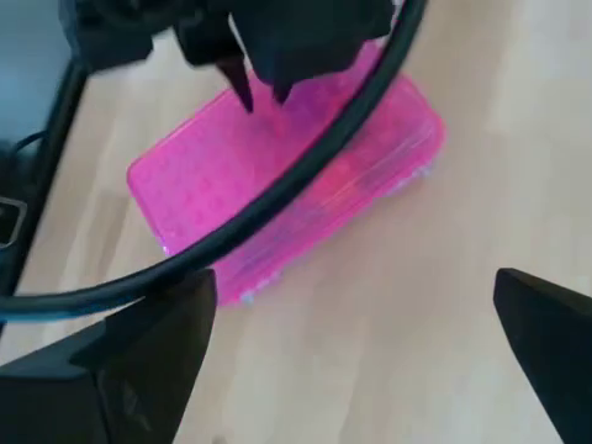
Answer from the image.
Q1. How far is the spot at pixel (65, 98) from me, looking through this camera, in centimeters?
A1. 39.8 cm

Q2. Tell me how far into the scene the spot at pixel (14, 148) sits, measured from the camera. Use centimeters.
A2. 38.1 cm

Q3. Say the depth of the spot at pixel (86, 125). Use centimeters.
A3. 39.4 cm

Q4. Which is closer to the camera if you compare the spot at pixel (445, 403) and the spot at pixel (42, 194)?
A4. The spot at pixel (445, 403)

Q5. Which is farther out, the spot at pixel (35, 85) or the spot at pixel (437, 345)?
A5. The spot at pixel (35, 85)

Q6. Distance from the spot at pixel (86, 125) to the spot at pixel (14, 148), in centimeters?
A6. 6.7 cm

